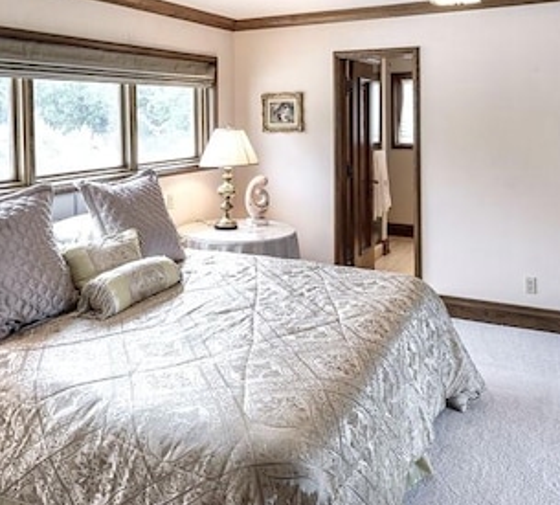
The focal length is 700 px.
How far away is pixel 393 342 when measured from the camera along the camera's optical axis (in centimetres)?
266

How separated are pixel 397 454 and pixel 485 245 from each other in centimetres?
306

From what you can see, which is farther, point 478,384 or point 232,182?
point 232,182

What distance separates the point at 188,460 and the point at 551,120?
3835mm

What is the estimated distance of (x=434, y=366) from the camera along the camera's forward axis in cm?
307

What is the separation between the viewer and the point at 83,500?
6.59ft

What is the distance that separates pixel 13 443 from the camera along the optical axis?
85.9 inches

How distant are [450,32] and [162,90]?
2105 millimetres

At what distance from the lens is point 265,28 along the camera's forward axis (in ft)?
18.5

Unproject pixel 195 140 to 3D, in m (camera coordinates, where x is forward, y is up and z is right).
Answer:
(5.48, 0.88, -0.67)

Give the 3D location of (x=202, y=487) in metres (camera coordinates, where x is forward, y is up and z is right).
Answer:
(1.80, -0.61, -0.20)

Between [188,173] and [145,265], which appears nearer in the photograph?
[145,265]

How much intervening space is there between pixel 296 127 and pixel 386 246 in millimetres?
2635

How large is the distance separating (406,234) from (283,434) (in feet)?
23.7

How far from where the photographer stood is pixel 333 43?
17.8 feet

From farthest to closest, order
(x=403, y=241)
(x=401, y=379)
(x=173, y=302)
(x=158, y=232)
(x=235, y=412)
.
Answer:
1. (x=403, y=241)
2. (x=158, y=232)
3. (x=173, y=302)
4. (x=401, y=379)
5. (x=235, y=412)

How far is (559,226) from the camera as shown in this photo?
481cm

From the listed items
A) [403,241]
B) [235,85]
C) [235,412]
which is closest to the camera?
[235,412]

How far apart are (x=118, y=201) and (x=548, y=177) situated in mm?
2926

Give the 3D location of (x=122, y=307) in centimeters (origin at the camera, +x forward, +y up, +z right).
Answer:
(294, -23, -67)

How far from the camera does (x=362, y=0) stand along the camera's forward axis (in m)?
4.93

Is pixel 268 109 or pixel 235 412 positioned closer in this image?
pixel 235 412

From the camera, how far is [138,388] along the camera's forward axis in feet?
7.01
